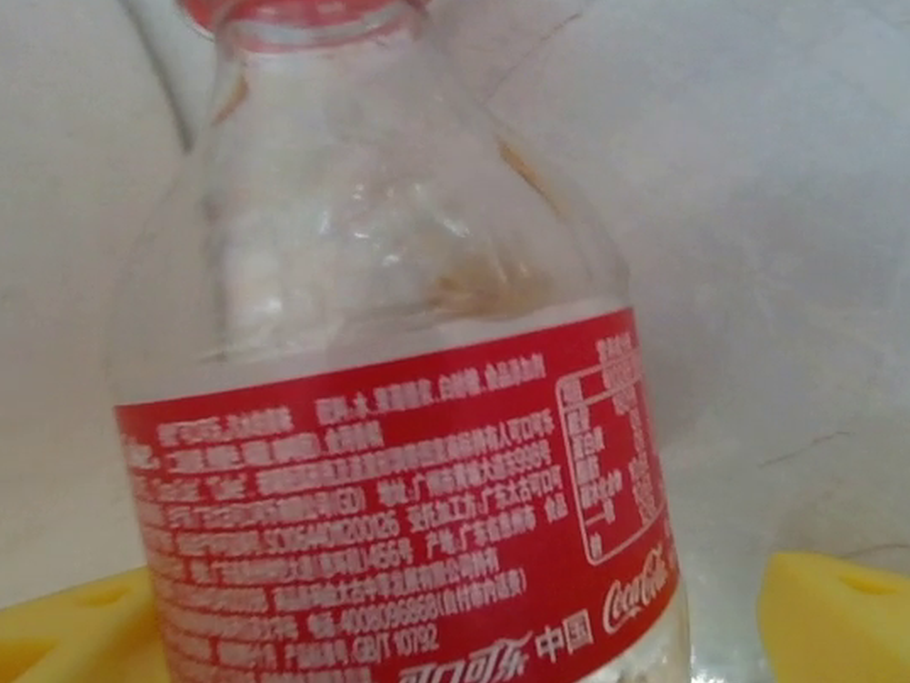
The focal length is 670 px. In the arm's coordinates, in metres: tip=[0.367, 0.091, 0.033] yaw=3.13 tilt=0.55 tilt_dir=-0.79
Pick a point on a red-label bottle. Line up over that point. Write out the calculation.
Red-label bottle: at (397, 492)
Spot straight below the gripper: (482, 590)
Offset right in the picture ≈ 0.006 m (as if seen from straight overhead; perspective puts the point's pixel left of the landing spot)
Offset up in the picture ≈ 0.024 m
Picture right, in the arm's axes = (cos(yaw), sin(yaw)) = (cos(3.13), sin(3.13)) = (-1.000, 0.012)
Picture up, in the arm's axes = (-sin(yaw), cos(yaw)) = (-0.012, -1.000)
Move = offset right * picture right + offset up * picture up = 0.006 * (-1.000, 0.012) + 0.024 * (-0.012, -1.000) = (-0.006, -0.024) m
New position = tip + move = (0.367, 0.091) + (-0.006, -0.024) = (0.361, 0.067) m
Length of the move = sqrt((-0.006)^2 + (-0.024)^2) = 0.025 m
Lined up before moving (within 0.02 m)? 0.025 >= 0.02, so no
